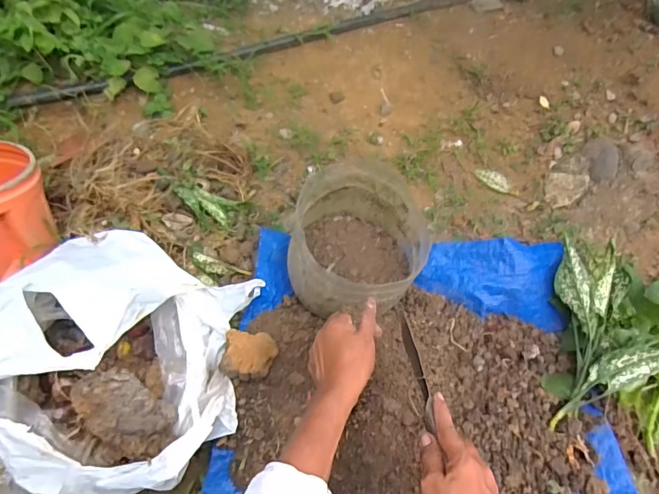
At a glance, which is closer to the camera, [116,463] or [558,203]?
[116,463]

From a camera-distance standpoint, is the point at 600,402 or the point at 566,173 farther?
the point at 566,173

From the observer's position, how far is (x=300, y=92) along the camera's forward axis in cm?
90.8

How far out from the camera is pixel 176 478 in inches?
20.28

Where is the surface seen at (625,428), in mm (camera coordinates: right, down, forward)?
(418, 255, 605)

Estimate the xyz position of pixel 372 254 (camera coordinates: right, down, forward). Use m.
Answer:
(0.067, 0.011, 0.674)

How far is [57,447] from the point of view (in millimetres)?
502

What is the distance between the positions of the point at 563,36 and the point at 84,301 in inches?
41.67

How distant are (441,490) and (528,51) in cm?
90.9

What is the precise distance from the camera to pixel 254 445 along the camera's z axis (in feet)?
1.99

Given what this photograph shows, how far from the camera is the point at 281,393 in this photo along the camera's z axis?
24.70 inches

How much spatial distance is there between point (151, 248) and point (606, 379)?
653 millimetres

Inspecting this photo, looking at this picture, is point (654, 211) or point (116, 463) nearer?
point (116, 463)

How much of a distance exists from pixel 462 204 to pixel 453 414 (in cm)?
37.4

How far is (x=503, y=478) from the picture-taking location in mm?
574

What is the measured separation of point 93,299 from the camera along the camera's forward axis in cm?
50.8

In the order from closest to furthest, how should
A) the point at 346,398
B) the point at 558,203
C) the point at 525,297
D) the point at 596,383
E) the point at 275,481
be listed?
the point at 275,481, the point at 346,398, the point at 596,383, the point at 525,297, the point at 558,203

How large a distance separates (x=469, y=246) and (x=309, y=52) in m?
0.55

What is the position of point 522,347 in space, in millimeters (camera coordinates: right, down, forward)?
(294, 153, 663)

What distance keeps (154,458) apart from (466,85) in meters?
0.84

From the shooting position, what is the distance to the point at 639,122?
0.88m

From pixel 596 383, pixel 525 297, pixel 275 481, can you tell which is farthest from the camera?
pixel 525 297

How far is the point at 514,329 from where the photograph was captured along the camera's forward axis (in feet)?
2.24
